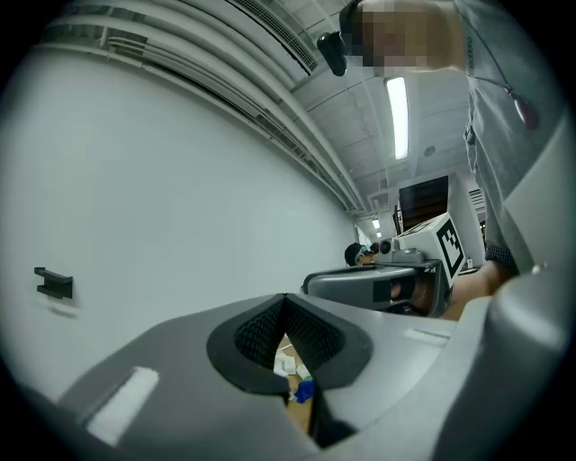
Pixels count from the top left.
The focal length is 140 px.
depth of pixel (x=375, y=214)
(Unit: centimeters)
about 342 cm
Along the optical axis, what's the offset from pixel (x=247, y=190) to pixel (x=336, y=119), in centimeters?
about 35 cm
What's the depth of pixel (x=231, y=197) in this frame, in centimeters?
about 90 cm
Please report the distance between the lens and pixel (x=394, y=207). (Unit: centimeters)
about 313 cm
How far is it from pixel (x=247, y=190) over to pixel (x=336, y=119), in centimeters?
about 145 cm
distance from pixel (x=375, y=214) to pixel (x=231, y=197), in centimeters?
about 385 cm
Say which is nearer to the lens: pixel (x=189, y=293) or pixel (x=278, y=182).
pixel (x=189, y=293)
